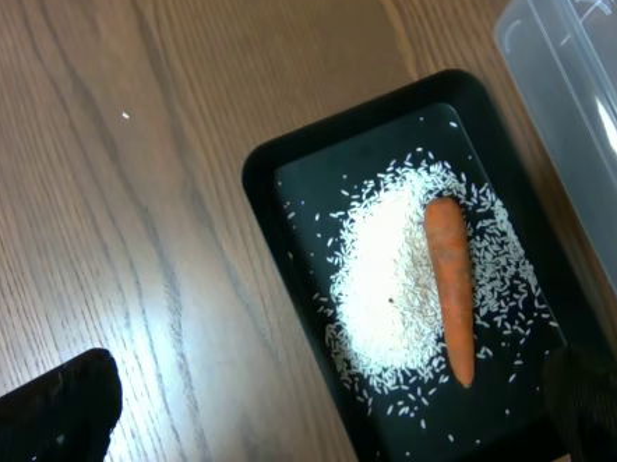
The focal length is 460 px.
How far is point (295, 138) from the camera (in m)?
0.345
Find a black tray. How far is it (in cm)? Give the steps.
Pixel: (331, 155)
Opposite edges: (311, 343), (554, 238)
Apparent span = √((554 - 311)² + (343 - 238)²) = 265 px
Physical span ≈ 20.0 cm
Distance = focal length × physical span / apparent span = 460 × 20.0 / 265 = 34.7 cm
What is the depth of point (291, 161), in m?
0.351
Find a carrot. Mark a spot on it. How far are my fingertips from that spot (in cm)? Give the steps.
Where the fingertips would meet: pixel (325, 372), depth ≈ 9.5 cm
Carrot: pixel (445, 226), depth ≈ 32.6 cm
Ahead = object depth - fingertip depth = 32.6 - 9.5 = 23.1 cm
Right of the fingertips ≈ 8.4 cm
Down from the fingertips ≈ -2.3 cm
Total distance = √(ahead² + right² + down²) = √(23.1² + 8.4² + (-2.3)²) = 24.7 cm
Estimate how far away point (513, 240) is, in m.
0.352
